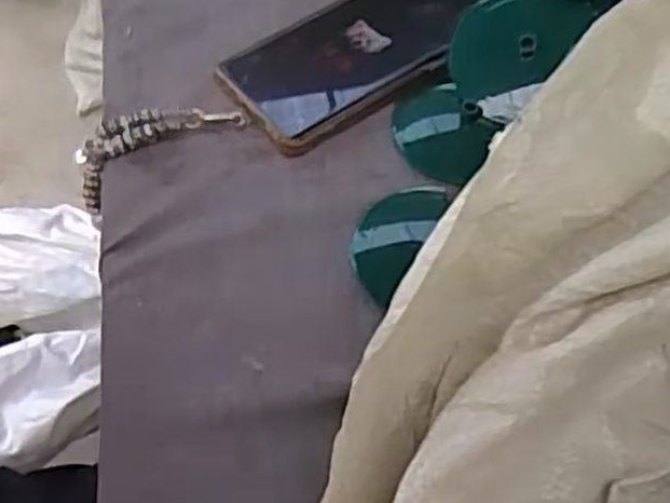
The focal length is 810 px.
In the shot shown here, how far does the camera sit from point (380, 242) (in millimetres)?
426

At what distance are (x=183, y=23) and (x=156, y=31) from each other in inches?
0.64

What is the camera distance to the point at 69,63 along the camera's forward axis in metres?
1.390

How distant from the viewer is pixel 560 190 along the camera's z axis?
298mm

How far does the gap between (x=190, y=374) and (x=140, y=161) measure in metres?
0.120

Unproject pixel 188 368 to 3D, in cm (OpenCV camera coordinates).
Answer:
(-6.3, 5.0, 34.8)

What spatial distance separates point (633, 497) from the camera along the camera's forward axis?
312mm

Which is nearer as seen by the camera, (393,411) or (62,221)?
(393,411)

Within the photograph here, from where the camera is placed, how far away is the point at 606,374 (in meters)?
0.314

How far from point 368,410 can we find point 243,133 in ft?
0.577

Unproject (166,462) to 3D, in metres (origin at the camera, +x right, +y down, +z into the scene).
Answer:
(-0.069, 0.086, 0.328)

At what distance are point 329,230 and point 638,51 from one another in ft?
0.498

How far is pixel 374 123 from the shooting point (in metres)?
0.415

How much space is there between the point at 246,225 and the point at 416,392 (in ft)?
0.379

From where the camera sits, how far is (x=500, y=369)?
0.930 feet

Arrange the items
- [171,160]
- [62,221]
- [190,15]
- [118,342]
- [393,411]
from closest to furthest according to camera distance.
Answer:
1. [393,411]
2. [118,342]
3. [171,160]
4. [190,15]
5. [62,221]

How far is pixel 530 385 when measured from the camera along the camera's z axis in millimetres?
277

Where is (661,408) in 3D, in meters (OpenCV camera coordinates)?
(0.120, 0.058, 0.305)

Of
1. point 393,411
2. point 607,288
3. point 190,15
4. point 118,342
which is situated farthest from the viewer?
point 190,15

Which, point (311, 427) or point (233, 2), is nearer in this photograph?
point (311, 427)

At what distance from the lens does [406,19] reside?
44.4 centimetres

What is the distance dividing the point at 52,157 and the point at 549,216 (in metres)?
1.274
